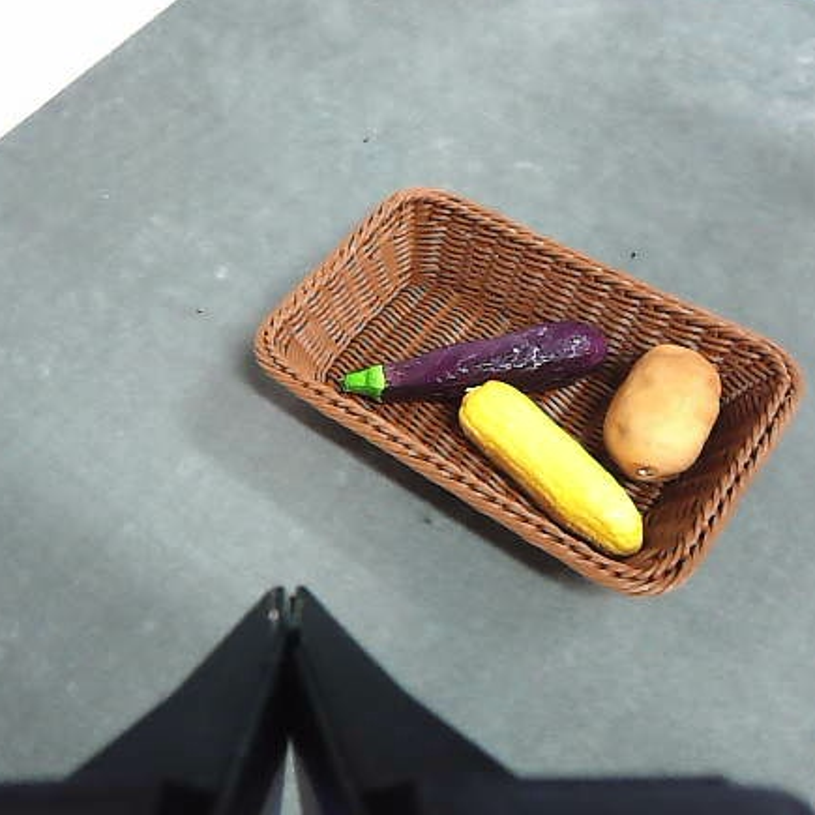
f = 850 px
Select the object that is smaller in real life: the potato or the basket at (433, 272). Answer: The potato.
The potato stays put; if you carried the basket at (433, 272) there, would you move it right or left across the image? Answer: Right.
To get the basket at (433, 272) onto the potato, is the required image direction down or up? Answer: Down.
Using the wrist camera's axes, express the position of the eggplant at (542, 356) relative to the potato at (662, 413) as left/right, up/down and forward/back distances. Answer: Left: 2.2 in, up: 1.5 in, forward: 1.8 in.
